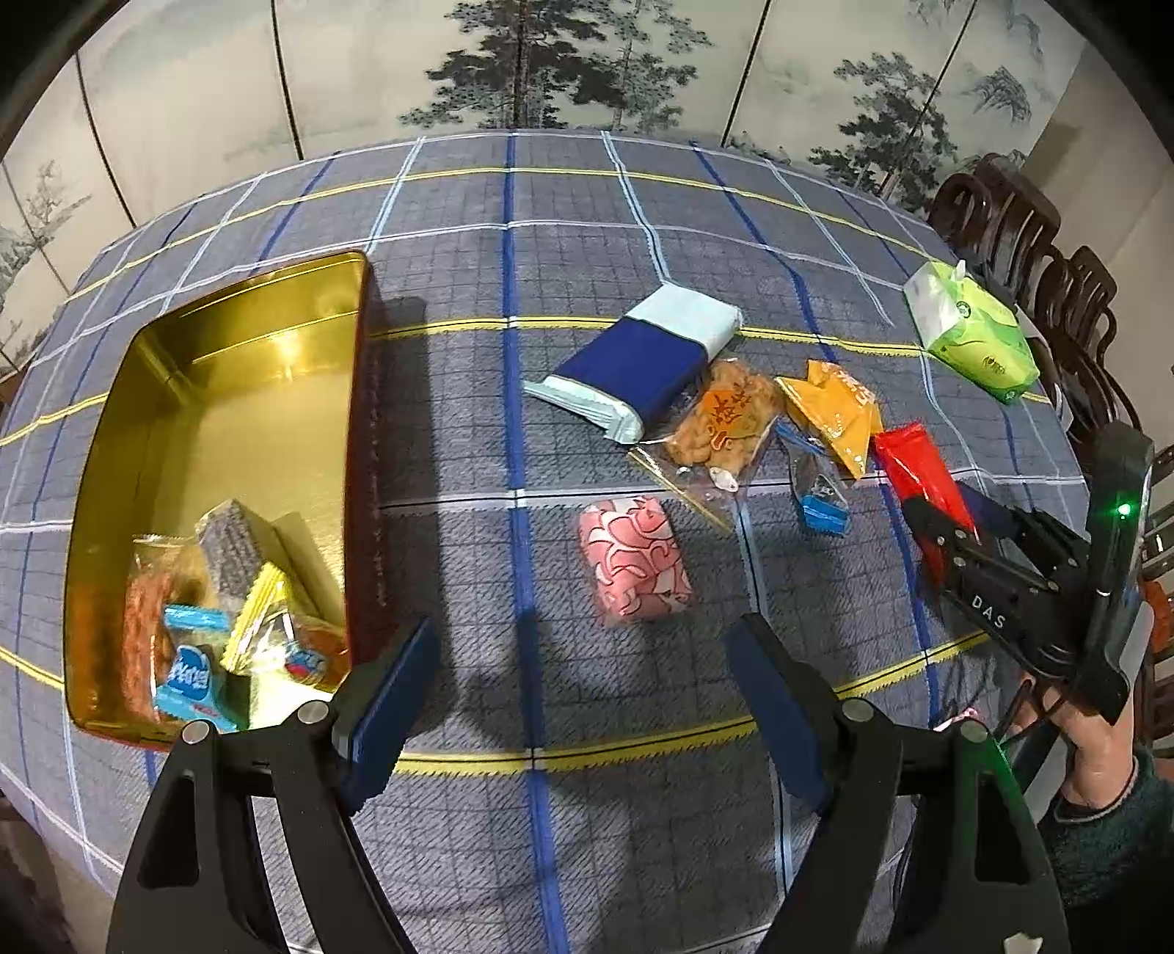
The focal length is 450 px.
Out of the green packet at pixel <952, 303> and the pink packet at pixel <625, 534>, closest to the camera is the pink packet.
